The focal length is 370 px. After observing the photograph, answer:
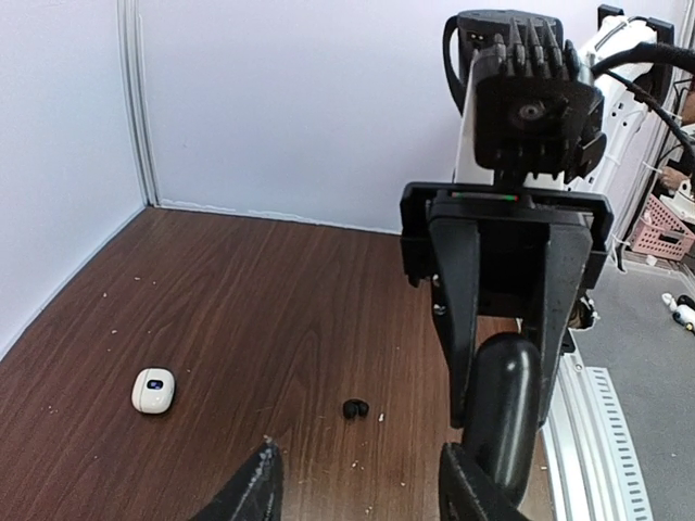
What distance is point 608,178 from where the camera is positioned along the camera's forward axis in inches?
14.51

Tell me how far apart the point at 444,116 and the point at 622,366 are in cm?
48.5

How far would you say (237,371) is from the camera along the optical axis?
38.9cm

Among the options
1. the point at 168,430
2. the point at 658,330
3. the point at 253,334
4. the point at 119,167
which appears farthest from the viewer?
the point at 119,167

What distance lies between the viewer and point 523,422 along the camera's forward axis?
94 millimetres

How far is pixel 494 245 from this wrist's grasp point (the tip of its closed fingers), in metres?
0.104

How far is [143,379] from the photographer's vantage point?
1.104 feet

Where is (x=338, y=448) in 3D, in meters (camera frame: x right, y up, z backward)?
(-0.018, -0.172, -0.327)

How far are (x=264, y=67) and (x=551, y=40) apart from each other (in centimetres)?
60.0

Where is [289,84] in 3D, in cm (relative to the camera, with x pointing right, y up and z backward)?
(-11.7, 32.5, -56.9)

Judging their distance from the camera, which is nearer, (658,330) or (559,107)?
(559,107)

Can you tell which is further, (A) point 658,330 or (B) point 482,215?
(A) point 658,330

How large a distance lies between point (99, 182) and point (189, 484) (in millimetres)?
562

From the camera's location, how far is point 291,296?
1.630 ft

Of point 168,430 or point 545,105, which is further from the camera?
point 168,430

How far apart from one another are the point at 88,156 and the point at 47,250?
7.27 inches

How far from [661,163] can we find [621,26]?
1.309ft

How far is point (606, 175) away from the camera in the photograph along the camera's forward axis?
36.8 centimetres

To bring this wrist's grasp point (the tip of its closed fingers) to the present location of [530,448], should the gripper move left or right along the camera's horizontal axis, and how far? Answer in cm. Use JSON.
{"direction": "right", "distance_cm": 5.1}

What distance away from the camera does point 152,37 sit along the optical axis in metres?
0.528

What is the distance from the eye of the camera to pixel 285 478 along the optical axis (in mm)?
297

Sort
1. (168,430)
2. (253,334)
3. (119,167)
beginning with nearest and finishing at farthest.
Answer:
(168,430)
(253,334)
(119,167)

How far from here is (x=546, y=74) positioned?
0.077 meters

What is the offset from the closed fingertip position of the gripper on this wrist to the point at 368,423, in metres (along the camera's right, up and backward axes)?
(0.011, -0.103, -0.259)

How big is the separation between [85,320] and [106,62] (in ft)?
1.537

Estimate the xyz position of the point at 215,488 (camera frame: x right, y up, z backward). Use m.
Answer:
(-0.130, -0.199, -0.278)

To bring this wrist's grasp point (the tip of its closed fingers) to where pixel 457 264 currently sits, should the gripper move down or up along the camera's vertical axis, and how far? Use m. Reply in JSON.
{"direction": "up", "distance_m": 0.056}
